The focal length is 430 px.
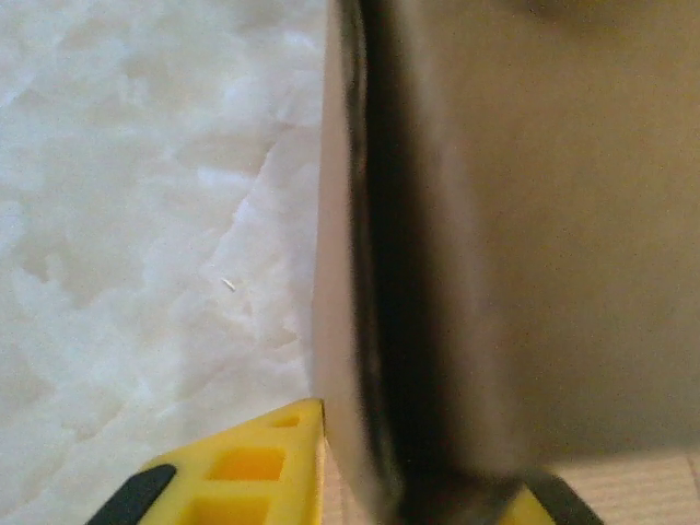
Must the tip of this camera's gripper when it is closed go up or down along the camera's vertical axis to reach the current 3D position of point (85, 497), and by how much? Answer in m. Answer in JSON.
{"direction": "down", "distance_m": 0.047}

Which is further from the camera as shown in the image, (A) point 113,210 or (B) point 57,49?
(B) point 57,49

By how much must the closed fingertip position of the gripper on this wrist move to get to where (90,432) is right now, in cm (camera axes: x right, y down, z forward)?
(-9.3, 2.7, 6.3)

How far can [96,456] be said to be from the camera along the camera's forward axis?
15.4 cm

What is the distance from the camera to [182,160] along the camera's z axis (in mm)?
191

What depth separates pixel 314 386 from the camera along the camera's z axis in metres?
0.167

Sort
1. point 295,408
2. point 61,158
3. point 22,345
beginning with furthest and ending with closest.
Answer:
point 61,158
point 22,345
point 295,408

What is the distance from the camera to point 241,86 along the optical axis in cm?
20.5

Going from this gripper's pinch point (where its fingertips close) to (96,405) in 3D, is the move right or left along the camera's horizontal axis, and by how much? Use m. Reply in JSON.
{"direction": "left", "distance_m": 0.093}

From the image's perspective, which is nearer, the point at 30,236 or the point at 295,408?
the point at 295,408

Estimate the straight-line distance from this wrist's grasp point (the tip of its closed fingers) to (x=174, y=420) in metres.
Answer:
0.095

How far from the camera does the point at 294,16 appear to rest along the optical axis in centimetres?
22.0

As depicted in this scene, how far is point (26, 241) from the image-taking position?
174 mm

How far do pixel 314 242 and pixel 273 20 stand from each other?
0.402ft

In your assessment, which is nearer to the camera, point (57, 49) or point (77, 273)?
point (77, 273)

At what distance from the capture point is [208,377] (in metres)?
0.166

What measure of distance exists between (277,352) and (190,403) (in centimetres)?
3.7

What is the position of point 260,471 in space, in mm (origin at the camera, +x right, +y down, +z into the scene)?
(-14, 35, 73)

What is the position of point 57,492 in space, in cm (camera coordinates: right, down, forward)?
(-10.1, 8.0, 15.0)

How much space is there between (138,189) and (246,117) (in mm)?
59

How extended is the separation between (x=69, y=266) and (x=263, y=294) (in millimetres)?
79

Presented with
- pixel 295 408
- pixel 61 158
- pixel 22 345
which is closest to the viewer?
pixel 295 408

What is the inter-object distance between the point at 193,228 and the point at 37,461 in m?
0.102

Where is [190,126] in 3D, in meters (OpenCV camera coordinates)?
(-0.070, -0.064, 0.196)

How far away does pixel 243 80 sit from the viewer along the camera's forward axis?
20.6cm

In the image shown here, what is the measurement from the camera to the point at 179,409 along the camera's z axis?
0.161 m
